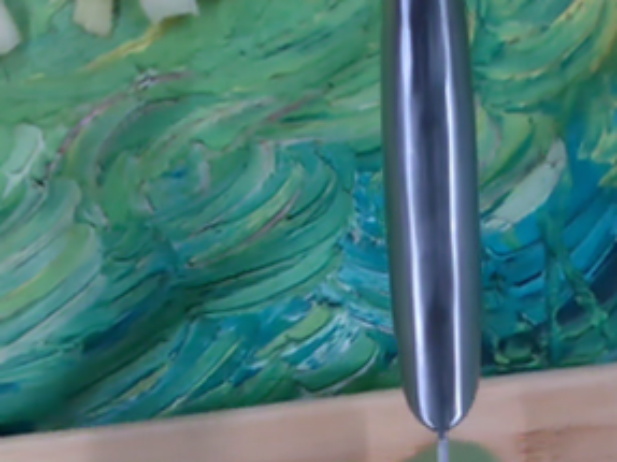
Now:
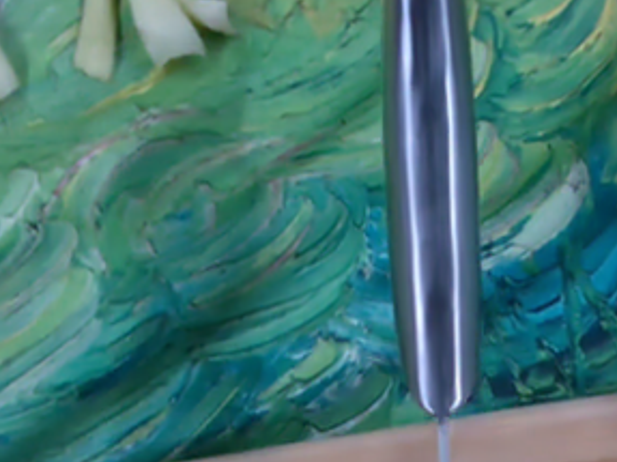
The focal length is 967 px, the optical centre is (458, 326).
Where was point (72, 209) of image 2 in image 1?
[75, 167]
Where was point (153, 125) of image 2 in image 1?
[151, 87]
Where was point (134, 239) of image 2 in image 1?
[133, 196]
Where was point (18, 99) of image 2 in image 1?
[20, 54]
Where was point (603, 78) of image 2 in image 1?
[582, 51]
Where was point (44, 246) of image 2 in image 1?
[49, 201]
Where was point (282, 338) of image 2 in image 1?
[276, 297]
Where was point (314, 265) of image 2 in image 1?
[306, 231]
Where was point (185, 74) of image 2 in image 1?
[181, 33]
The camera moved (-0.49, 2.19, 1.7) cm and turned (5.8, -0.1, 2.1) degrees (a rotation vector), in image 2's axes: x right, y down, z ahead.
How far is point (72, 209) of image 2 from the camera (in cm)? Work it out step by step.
Same point in image 1: (75, 167)
Lens distortion: small
Corrected for the turn = (75, 167) rotated by (-5.8, 0.1, -2.1) degrees = (77, 280)
Shift in y = 280 - 209 = 71 px
Pixels from centre = 280 - 326 = -46 px
Depth = (focal length * move down - pixels from centre * move ahead) / shift = (967 * 2.19 - (-46) * 1.7) / 71 = (2117.73 - (-78.2)) / 71 = 2195.93 / 71 = 30.9 cm
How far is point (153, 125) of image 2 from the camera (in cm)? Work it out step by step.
Same point in image 1: (151, 87)
Lens distortion: small
Corrected for the turn = (151, 87) rotated by (-5.8, 0.1, -2.1) degrees = (152, 200)
Shift in y = 200 - 125 = 75 px
Pixels from centre = 200 - 326 = -126 px
Depth = (focal length * move down - pixels from centre * move ahead) / shift = (967 * 2.19 - (-126) * 1.7) / 75 = (2117.73 - (-214.2)) / 75 = 2331.93 / 75 = 31.1 cm
